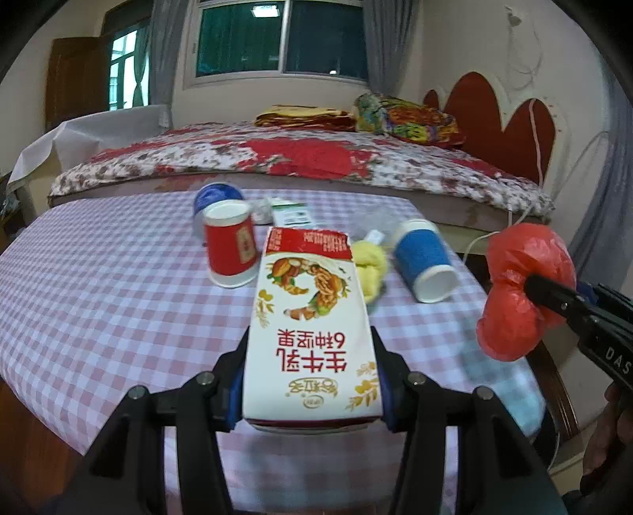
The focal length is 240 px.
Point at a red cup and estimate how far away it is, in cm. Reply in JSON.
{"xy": [227, 220], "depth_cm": 23.0}
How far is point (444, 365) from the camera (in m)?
0.187
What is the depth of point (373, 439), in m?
0.140
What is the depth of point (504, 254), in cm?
13.1
